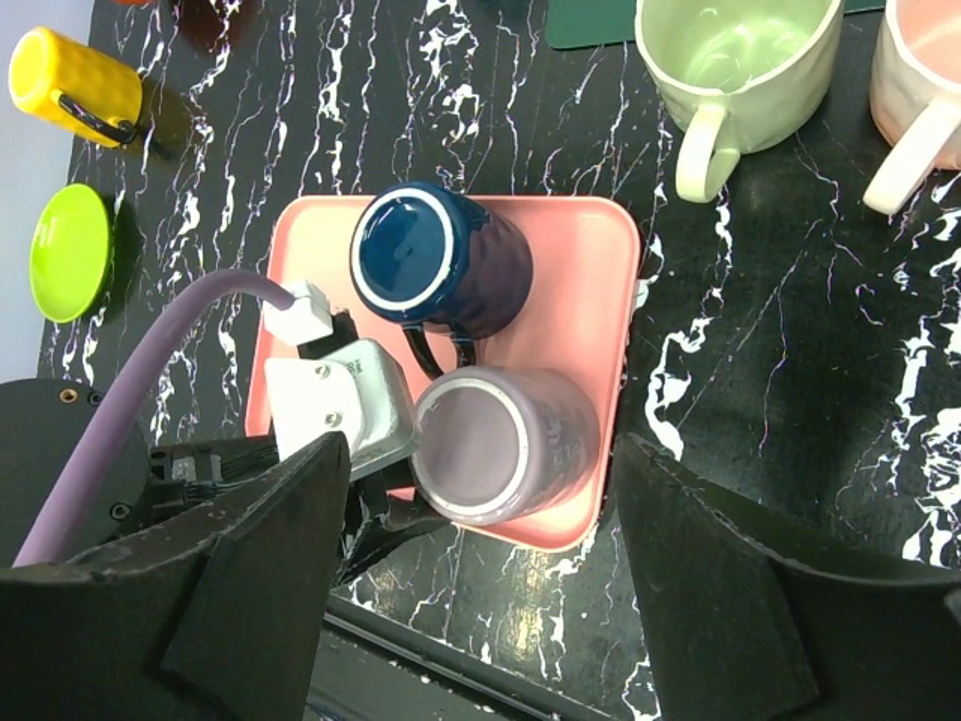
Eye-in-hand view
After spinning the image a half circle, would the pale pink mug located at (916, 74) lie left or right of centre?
left
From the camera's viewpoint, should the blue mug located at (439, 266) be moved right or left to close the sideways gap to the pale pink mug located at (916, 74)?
right
